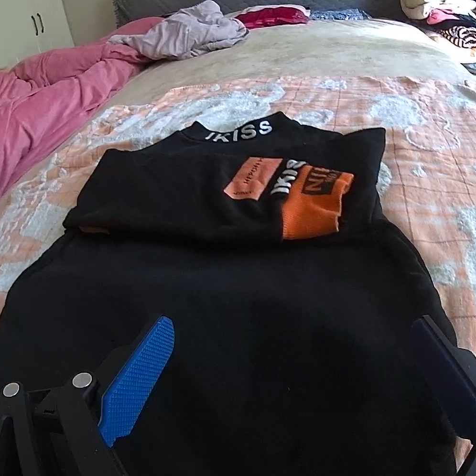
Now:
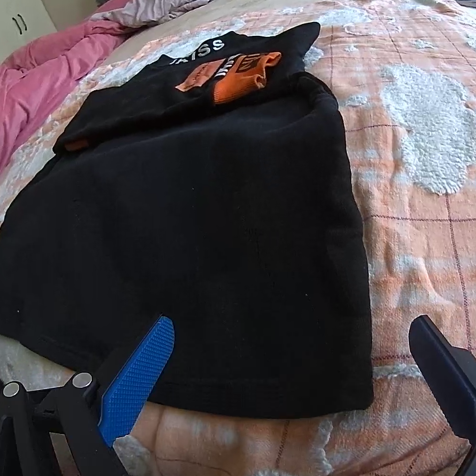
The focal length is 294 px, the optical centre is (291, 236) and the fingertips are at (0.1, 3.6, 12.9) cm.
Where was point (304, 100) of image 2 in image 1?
[390, 264]
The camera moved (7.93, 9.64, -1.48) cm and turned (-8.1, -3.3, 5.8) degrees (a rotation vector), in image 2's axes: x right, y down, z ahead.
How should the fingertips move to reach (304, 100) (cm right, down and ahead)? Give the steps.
Same point in image 1: (390, 264)
Lens distortion: too large to triangulate
Estimated depth ≈ 22.5 cm
Right of the camera ≈ 1.0 cm
Down from the camera ≈ -11.3 cm
Offset = (right, down, depth) − fingertips = (1.0, -11.3, 22.5) − (0.1, 3.6, 12.9) = (0.9, -14.9, 9.6) cm
Between the fingers? no
